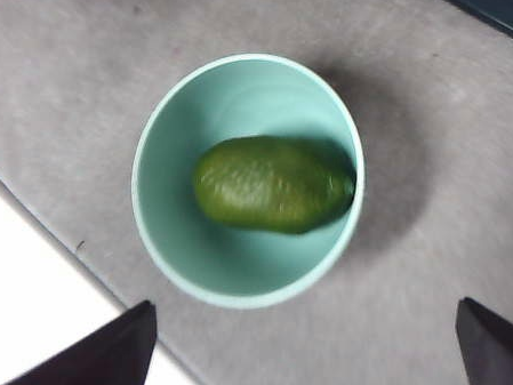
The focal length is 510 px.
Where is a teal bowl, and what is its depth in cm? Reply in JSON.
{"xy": [241, 96], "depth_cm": 27.5}
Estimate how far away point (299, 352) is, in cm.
28.4
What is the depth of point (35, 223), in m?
0.352
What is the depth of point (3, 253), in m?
0.357
